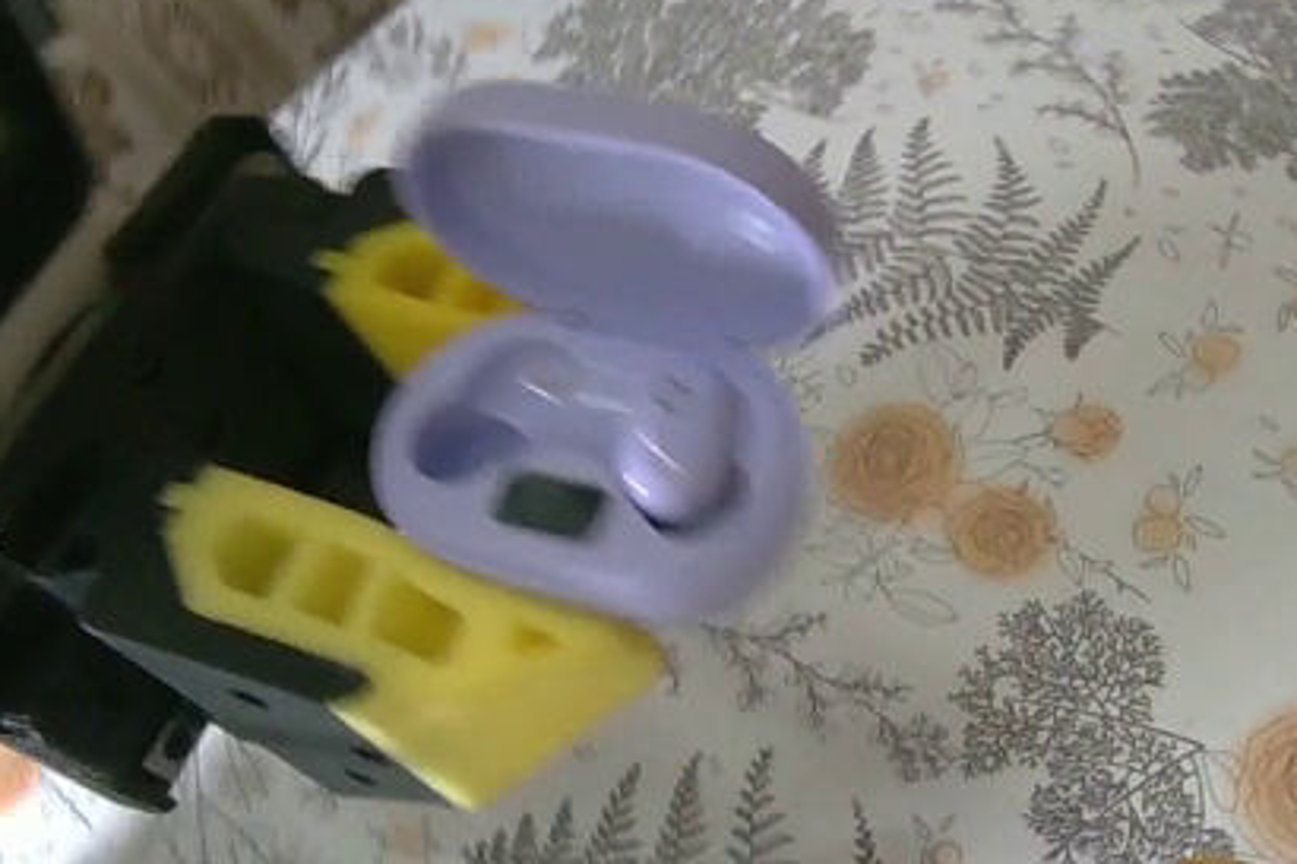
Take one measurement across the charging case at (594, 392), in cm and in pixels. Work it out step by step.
Physical span ≈ 6.1 cm
Opposite edges: (567, 601), (632, 102)
Apparent span = √((632 − 567)² + (601 − 102)²) = 503 px
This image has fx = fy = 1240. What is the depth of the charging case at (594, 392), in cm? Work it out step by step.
Distance = focal length × physical span / apparent span = 1240 × 6.1 / 503 = 15.0 cm
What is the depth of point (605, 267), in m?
0.17
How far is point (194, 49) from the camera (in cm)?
58.8
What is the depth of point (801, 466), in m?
0.16
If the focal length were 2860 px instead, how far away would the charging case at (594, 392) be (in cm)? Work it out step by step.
Distance = focal length × physical span / apparent span = 2860 × 6.1 / 503 = 34.7 cm
